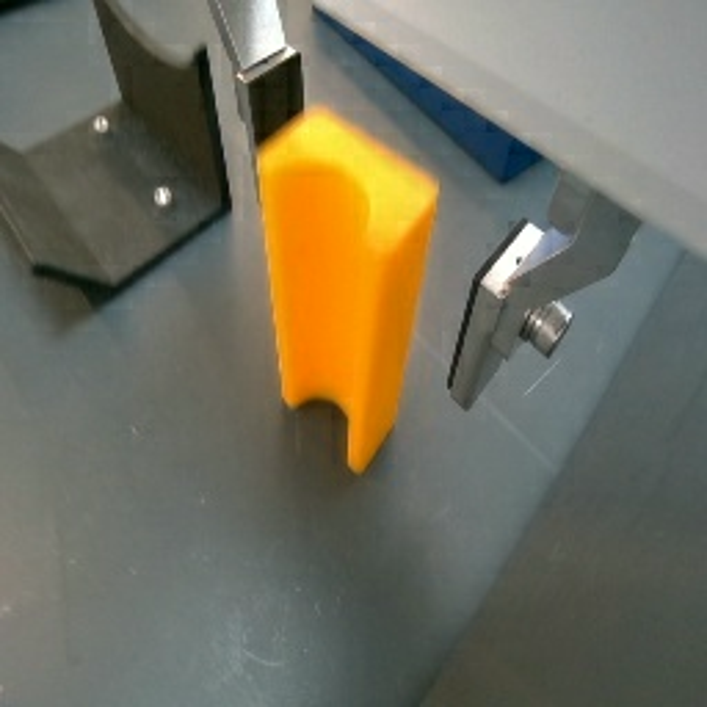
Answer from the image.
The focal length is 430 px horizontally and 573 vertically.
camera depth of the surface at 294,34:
367 millimeters
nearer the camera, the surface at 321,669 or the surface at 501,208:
the surface at 321,669
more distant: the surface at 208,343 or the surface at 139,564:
the surface at 208,343
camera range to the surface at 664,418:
173 millimeters
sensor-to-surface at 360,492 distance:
186 millimeters
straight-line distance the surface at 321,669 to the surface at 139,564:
78 millimeters
